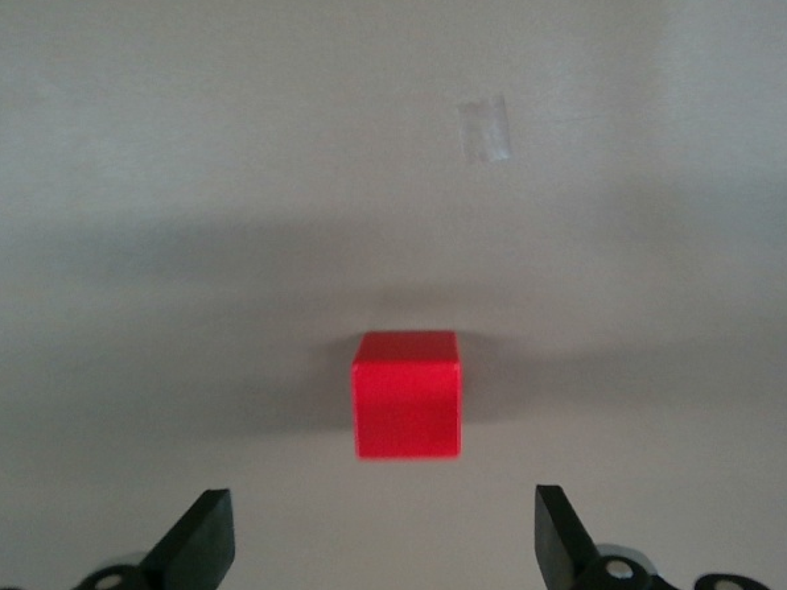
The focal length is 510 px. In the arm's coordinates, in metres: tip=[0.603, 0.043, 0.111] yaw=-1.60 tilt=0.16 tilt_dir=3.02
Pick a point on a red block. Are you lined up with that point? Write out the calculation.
Red block: at (407, 371)
Spot straight below the gripper: (398, 398)
Gap right in the picture: about 0.004 m
Gap up in the picture: about 0.013 m
Picture right, in the arm's axes = (cos(yaw), sin(yaw)) = (cos(-1.60), sin(-1.60)) = (-0.029, -1.000)
Picture up, in the arm's axes = (-sin(yaw), cos(yaw)) = (1.000, -0.029)
Move = gap right * picture right + gap up * picture up = 0.004 * (-0.029, -1.000) + 0.013 * (1.000, -0.029) = (0.013, -0.004) m
Target = tip + move = (0.603, 0.043) + (0.013, -0.004) = (0.616, 0.039) m
Length of the move = sqrt(0.013^2 + (-0.004)^2) = 0.014 m
Lined up (within 0.02 m)? 0.014 < 0.02, so yes
